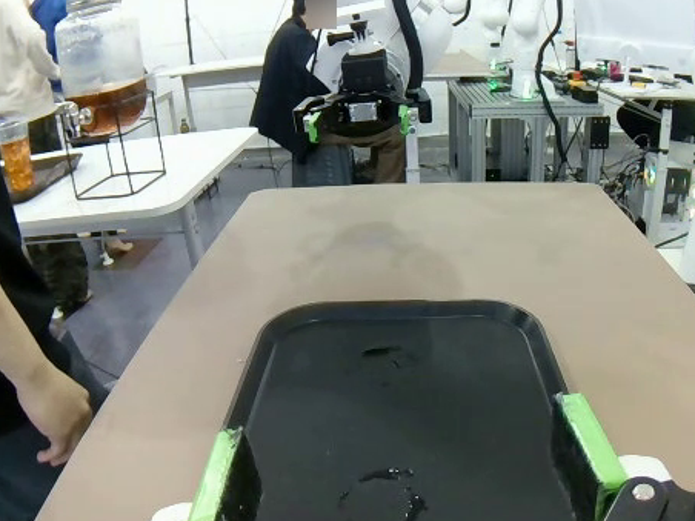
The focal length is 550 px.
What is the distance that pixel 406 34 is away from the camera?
2.244ft

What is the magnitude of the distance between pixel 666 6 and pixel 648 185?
0.884m

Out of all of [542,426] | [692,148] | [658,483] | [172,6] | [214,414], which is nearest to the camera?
[658,483]

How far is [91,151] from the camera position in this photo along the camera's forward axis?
130.8cm

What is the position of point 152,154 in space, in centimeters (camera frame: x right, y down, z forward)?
(-44.1, -23.9, 118.6)

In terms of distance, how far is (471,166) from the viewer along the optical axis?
2.489 meters

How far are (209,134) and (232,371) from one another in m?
0.965

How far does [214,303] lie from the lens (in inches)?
23.68

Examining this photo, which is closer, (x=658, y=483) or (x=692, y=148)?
(x=658, y=483)

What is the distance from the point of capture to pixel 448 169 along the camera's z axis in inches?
129.98

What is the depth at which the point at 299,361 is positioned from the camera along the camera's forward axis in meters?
0.493

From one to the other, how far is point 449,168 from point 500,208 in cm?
257.4

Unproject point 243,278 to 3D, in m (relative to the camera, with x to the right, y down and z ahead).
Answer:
(-0.124, 0.021, 0.650)

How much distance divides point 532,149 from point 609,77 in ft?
2.079

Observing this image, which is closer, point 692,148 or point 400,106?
point 400,106

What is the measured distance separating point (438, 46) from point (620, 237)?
0.362 m

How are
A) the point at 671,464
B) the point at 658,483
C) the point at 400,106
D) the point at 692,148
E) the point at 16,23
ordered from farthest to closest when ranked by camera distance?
1. the point at 692,148
2. the point at 16,23
3. the point at 400,106
4. the point at 671,464
5. the point at 658,483

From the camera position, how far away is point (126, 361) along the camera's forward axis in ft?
6.536

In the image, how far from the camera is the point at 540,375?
0.444m

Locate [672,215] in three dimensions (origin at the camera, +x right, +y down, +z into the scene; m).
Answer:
(1.664, -0.242, 2.505)

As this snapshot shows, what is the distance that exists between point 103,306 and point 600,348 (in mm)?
2364

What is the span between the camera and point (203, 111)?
3749mm

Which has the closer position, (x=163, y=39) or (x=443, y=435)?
(x=443, y=435)
